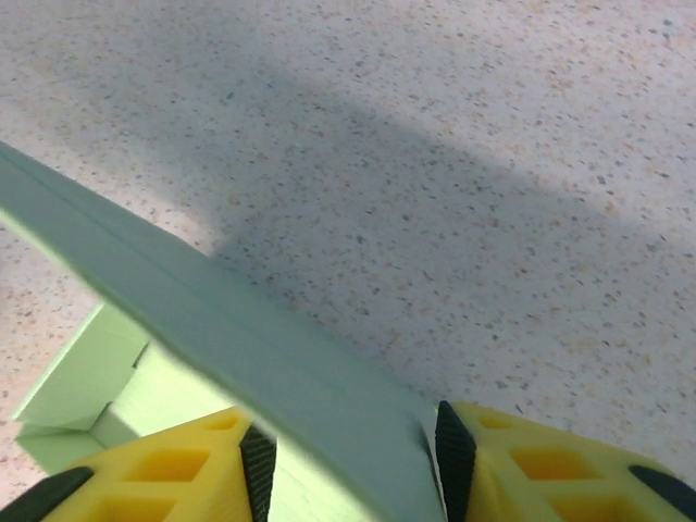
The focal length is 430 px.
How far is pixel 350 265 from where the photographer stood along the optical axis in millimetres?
220

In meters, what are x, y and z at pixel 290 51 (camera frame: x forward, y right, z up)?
(0.277, -0.038, 0.140)

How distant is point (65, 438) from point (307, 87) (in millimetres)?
229

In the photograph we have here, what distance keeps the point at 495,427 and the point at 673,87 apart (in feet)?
0.771

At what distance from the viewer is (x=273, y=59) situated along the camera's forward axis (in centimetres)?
27.8

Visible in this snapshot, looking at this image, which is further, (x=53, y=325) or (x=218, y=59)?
(x=218, y=59)

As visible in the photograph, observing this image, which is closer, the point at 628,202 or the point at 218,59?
the point at 628,202

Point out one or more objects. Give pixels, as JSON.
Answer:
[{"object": "green wall", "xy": [273, 360]}]

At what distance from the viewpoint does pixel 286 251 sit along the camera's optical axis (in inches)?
9.04

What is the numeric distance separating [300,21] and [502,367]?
0.252m

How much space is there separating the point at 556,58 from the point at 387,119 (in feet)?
0.329

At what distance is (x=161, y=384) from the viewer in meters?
0.216

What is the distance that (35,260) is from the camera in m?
0.260

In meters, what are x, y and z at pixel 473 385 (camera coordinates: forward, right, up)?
(0.190, 0.056, -0.054)

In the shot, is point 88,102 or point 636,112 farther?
point 88,102

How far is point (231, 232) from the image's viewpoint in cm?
24.0

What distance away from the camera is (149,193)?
26.0 centimetres

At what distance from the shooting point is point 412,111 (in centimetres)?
24.4
